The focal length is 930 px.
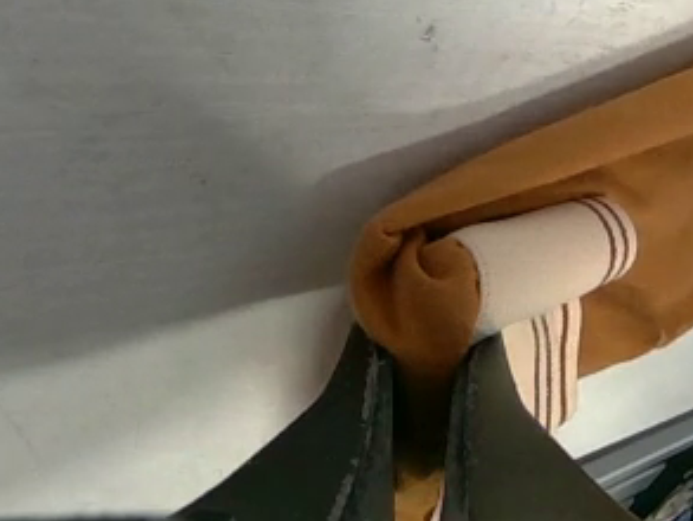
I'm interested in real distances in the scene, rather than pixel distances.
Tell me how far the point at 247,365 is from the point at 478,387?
6.1 cm

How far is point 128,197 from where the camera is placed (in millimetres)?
120

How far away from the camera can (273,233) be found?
140 mm

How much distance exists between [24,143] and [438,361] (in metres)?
0.06

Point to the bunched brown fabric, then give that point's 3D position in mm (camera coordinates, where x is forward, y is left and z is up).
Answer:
[424, 292], at (131, -11, -4)

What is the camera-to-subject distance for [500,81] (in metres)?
0.14

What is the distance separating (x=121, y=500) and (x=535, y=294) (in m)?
0.09

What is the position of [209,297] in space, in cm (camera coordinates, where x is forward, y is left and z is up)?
(14.4, 2.0, -0.5)

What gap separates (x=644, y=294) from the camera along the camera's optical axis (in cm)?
18.8

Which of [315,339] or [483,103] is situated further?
[315,339]

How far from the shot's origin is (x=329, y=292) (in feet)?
0.53

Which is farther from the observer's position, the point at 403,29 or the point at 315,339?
the point at 315,339

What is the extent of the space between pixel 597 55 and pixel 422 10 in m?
0.04

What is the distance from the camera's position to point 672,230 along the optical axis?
17.6 centimetres

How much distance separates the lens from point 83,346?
0.14 m

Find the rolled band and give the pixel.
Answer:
(547, 261)

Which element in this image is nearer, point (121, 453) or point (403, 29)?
point (403, 29)

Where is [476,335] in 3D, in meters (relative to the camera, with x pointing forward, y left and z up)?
(0.136, -0.019, -0.011)

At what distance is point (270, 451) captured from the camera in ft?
0.31
